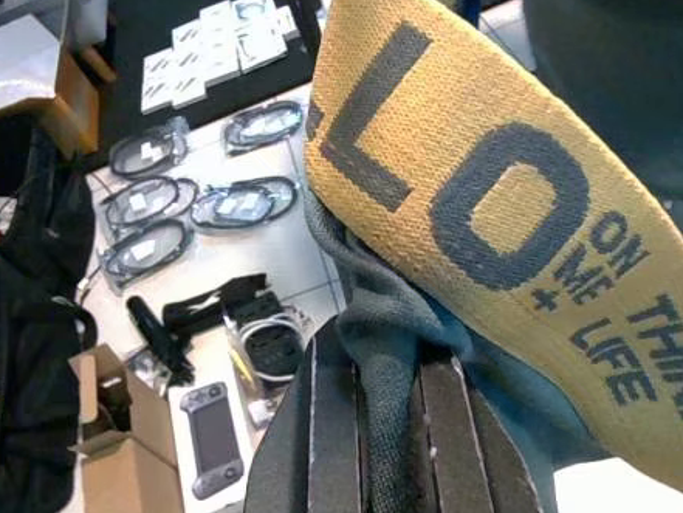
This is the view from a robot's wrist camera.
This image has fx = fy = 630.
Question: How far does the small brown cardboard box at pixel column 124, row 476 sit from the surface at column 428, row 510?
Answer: Straight line: 85 cm.

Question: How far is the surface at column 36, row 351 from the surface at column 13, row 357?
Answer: Somewhere around 6 cm.

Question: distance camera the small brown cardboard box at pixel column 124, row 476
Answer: Close to 82 cm.

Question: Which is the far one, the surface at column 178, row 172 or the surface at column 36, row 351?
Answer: The surface at column 178, row 172 is further away.

